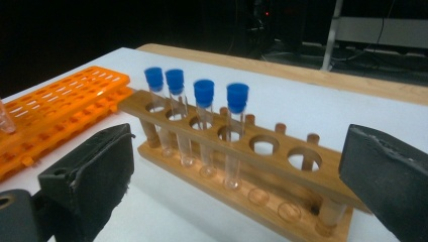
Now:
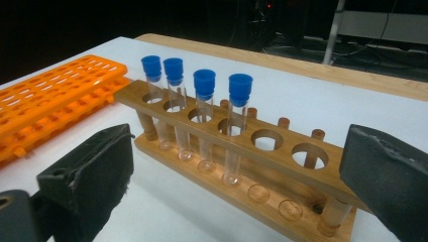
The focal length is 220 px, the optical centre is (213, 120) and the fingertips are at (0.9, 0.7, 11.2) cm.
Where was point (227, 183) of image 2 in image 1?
[228, 187]
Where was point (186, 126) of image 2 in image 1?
[187, 133]
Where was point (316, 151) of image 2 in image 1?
[311, 154]
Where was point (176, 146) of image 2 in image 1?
[178, 153]
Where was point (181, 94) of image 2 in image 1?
[182, 102]
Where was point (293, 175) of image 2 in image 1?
[290, 178]
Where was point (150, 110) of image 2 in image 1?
[153, 118]
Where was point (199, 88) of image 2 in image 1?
[199, 97]
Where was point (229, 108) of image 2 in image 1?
[228, 115]
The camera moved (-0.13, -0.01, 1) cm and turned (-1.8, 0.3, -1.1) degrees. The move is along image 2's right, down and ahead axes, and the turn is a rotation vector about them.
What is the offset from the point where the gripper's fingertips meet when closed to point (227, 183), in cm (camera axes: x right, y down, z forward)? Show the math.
Match in image 1: (228, 187)
Lens distortion: small
Without the rotation = (228, 187) rotated by (1.8, -0.3, 1.1) degrees = (226, 180)
Parallax in y = 180 - 183 = -3 px, too small to triangulate
Depth by eye ~ 21.4 cm
Right of the camera = (x - centre x) * depth / focal length = (227 - 213) * 21.4 / 220 = 1.4 cm
Down from the camera = (y - centre y) * depth / focal length = (183 - 120) * 21.4 / 220 = 6.1 cm
From the fingertips = (right, down, depth) - fingertips = (1.4, 6.1, 21.4) - (0.9, 0.7, 11.2) = (0.5, 5.4, 10.2) cm
Between the fingers? no
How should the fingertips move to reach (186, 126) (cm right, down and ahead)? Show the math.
Match in image 1: (187, 133)
Lens distortion: small
Without the rotation = (187, 133) rotated by (1.8, -0.3, 1.1) degrees = (186, 126)
Parallax in x = 186 - 186 = 0 px, too small to triangulate
Depth by eye ~ 18.2 cm
Right of the camera = (x - centre x) * depth / focal length = (186 - 213) * 18.2 / 220 = -2.2 cm
Down from the camera = (y - centre y) * depth / focal length = (126 - 120) * 18.2 / 220 = 0.5 cm
From the fingertips = (right, down, depth) - fingertips = (-2.2, 0.5, 18.2) - (0.9, 0.7, 11.2) = (-3.1, -0.2, 7.0) cm
Between the fingers? no
